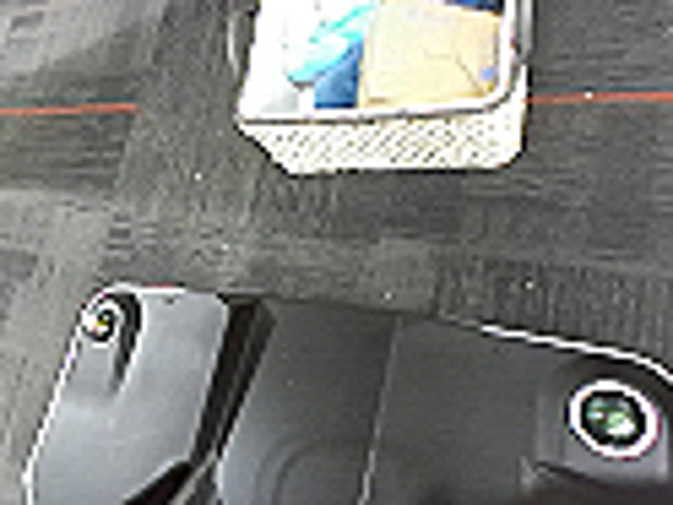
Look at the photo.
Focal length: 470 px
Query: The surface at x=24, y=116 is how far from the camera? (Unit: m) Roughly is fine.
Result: about 1.19 m
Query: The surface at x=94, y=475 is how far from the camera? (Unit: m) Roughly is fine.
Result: about 0.51 m
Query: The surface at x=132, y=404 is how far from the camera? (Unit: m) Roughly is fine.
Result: about 0.52 m
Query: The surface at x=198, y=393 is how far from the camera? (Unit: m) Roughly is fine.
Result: about 0.50 m
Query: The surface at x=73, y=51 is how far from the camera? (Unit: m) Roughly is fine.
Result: about 1.18 m
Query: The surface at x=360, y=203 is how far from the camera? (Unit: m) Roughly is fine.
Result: about 0.80 m
